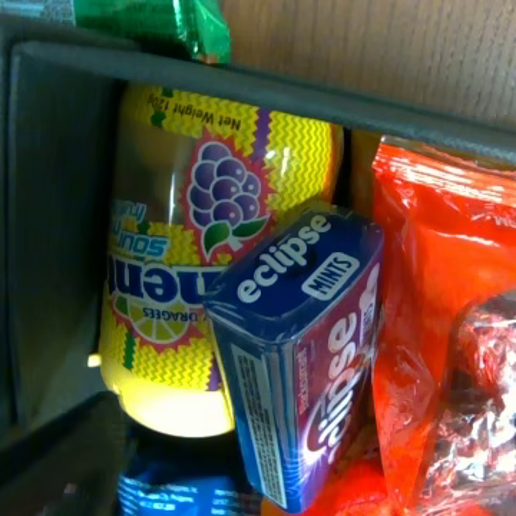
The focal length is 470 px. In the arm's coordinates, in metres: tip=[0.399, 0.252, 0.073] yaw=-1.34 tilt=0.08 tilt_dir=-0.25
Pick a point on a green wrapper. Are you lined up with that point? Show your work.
Green wrapper: pixel (179, 27)
Spot straight below the gripper: (312, 406)
Gap right in the image ≈ -0.035 m
Gap up in the image ≈ 0.080 m
Image right, in the arm's axes = (cos(yaw), sin(yaw)) = (cos(-1.34), sin(-1.34)) = (0.229, -0.973)
Image up, in the arm's axes = (-sin(yaw), cos(yaw)) = (0.973, 0.229)
Move = gap right × image right + gap up × image up = -0.035 × (0.229, -0.973) + 0.080 × (0.973, 0.229) = (0.070, 0.052) m
Goal = tip + move = (0.399, 0.252) + (0.070, 0.052) = (0.469, 0.304) m
Distance to move = √(0.070² + 0.052²) = 0.087 m
Lined up (within 0.02 m)? 0.087 ≥ 0.02, so no
